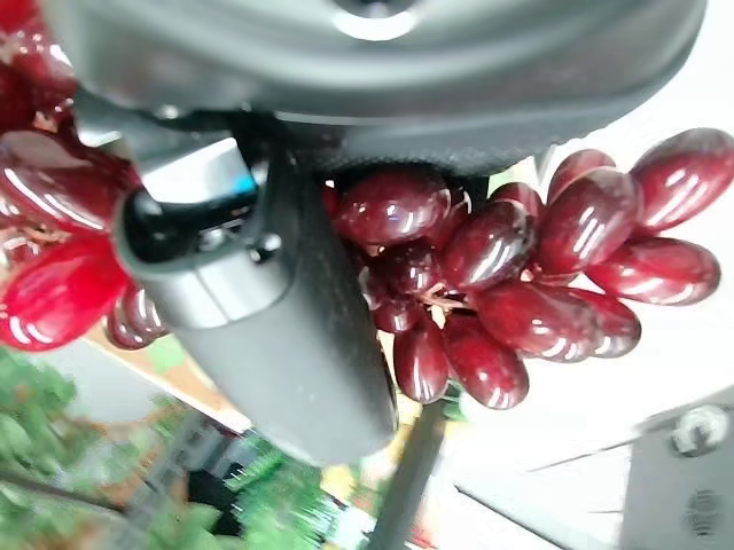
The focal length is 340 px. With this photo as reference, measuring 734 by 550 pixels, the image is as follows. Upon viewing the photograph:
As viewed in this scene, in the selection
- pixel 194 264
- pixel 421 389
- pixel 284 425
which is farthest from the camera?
pixel 421 389

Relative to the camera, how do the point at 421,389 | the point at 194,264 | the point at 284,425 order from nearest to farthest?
the point at 194,264
the point at 284,425
the point at 421,389

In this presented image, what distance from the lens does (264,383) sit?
0.07m

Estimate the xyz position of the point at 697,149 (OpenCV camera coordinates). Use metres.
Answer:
(0.089, -0.036, 0.089)

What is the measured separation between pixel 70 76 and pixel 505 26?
111mm

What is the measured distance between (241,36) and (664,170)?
0.11 meters

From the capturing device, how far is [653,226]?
96mm

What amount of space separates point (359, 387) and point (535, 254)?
0.207ft

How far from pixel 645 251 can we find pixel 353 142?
9.1 cm

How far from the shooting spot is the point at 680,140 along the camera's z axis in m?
0.09

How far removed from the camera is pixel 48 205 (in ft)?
0.29

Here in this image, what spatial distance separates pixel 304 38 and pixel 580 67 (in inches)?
1.42

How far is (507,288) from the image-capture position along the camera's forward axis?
9.8 cm

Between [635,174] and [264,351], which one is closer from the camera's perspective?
[264,351]

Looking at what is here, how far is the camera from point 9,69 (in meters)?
0.09

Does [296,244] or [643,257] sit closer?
[296,244]

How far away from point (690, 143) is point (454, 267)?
7.2 cm

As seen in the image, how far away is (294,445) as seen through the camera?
87mm

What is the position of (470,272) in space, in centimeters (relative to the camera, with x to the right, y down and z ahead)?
(2.9, -0.4, 9.4)

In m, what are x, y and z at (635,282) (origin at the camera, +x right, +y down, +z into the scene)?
(0.078, -0.001, 0.098)

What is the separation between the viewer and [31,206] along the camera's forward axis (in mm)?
89

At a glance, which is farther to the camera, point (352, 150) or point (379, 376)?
point (379, 376)

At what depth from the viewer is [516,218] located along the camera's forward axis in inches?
3.63
